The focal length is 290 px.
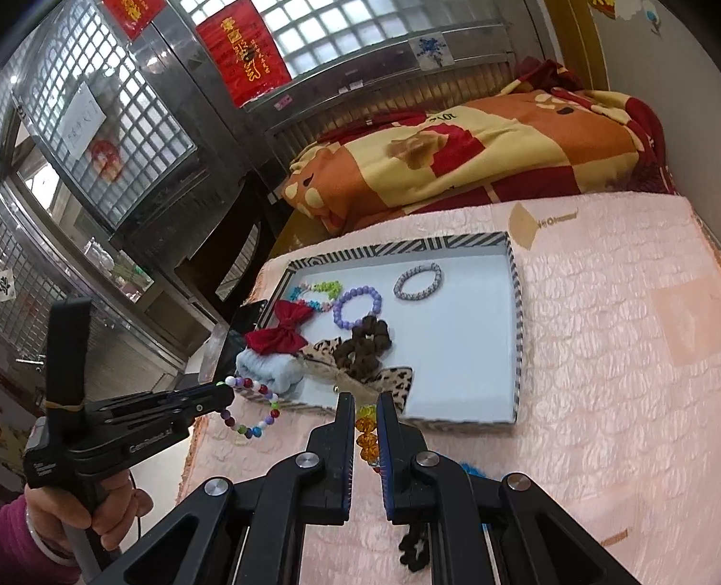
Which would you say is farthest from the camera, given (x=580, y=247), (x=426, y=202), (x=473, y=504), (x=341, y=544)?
(x=426, y=202)

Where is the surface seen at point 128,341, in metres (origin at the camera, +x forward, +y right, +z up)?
(1.544, -1.599, -0.286)

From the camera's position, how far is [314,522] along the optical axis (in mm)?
62

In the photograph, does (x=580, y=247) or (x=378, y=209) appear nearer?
(x=580, y=247)

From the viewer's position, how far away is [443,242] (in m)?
0.357

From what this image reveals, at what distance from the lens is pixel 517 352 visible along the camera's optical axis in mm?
232

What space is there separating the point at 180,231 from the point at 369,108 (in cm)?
76.2

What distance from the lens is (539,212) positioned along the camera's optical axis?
0.341 m

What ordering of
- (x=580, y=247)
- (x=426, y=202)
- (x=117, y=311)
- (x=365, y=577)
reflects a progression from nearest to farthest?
(x=365, y=577) → (x=580, y=247) → (x=426, y=202) → (x=117, y=311)

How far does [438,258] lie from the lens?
1.233 ft

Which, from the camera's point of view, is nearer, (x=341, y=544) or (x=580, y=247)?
(x=341, y=544)

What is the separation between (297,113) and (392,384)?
647 millimetres

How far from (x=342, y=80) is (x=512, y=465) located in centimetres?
73.4

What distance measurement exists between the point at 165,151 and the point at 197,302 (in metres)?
0.696

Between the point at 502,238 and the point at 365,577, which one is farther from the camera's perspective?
the point at 502,238

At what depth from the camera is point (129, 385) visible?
62.57 inches

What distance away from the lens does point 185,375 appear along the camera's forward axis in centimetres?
183.7

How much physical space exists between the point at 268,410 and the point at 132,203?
1011mm

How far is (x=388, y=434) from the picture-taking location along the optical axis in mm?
91

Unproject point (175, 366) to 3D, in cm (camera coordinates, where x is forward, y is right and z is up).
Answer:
(183.9, -138.6, -51.3)

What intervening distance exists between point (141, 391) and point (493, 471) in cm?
236.5

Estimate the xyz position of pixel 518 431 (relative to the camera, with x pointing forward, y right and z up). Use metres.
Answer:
(0.206, 0.137, -0.115)

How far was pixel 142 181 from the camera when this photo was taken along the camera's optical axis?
0.752 m
